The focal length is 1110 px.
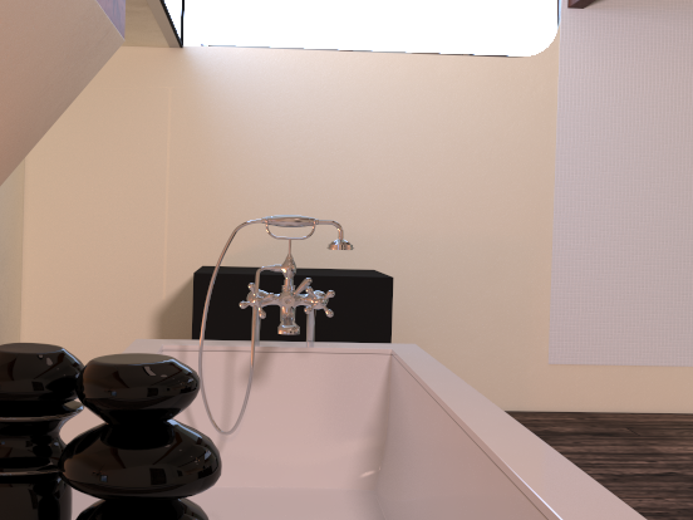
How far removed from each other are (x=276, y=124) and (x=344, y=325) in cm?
151

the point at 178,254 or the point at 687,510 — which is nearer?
the point at 687,510

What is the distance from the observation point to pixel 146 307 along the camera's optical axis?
5.90m

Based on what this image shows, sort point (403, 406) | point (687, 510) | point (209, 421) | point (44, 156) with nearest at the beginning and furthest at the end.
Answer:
1. point (403, 406)
2. point (209, 421)
3. point (687, 510)
4. point (44, 156)

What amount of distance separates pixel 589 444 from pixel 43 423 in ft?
14.5

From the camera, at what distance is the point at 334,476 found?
298 centimetres

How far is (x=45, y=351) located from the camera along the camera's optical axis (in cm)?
112

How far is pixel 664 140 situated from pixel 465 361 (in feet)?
5.34

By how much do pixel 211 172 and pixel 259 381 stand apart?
9.89 ft

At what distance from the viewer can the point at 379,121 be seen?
19.6 ft

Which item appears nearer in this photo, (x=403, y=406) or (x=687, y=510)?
(x=403, y=406)

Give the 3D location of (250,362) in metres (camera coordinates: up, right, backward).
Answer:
(-0.28, -0.26, -3.03)

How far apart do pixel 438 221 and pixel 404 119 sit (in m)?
0.58

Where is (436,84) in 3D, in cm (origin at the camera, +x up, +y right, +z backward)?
(94, 48, -599)

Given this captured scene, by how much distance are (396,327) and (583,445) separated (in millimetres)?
1274

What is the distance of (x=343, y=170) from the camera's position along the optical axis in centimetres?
595

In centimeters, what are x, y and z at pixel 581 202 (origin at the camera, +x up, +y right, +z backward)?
(31, 128, -606)

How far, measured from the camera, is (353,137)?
234 inches

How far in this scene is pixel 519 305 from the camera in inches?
238

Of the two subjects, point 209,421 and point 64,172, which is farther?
point 64,172

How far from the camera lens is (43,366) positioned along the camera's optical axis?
3.59 feet

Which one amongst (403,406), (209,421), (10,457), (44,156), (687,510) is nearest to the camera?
(10,457)

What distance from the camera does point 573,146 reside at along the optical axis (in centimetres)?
605
